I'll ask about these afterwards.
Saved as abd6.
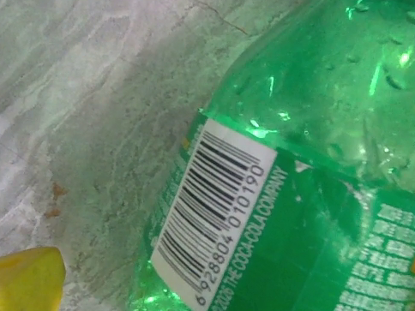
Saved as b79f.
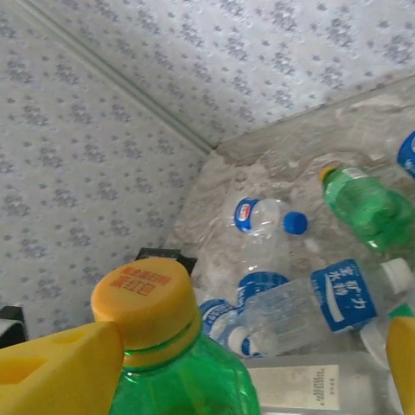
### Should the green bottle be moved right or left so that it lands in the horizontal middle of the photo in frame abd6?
Left

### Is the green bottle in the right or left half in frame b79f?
Right

